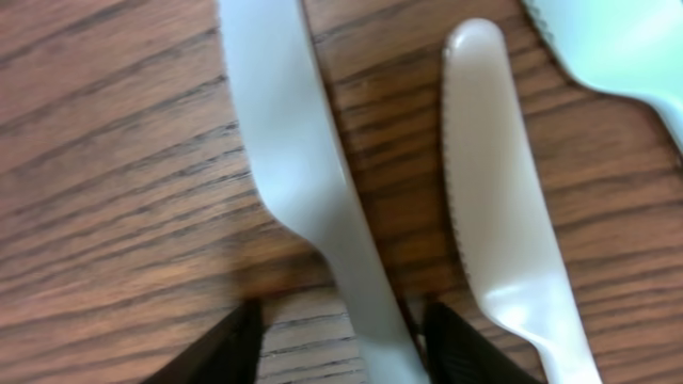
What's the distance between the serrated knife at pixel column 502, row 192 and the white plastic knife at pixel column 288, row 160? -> Roughly 0.052 m.
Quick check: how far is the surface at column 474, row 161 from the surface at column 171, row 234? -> Roughly 0.077 m.
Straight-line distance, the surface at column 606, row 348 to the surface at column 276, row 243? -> Roughly 0.100 m.
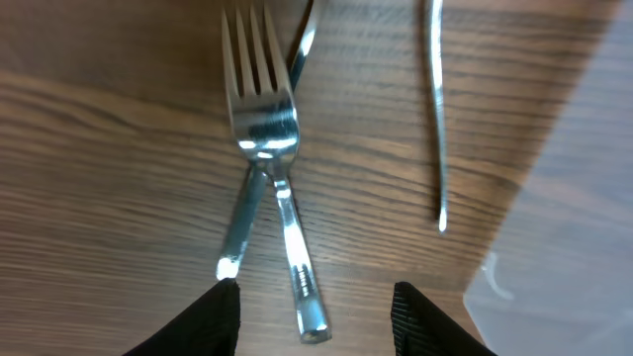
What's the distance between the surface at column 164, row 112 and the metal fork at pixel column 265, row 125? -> Roughly 0.047 m.
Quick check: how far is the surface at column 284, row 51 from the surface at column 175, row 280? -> Roughly 0.132 m.
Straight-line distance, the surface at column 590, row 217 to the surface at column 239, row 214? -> Roughly 0.197 m.
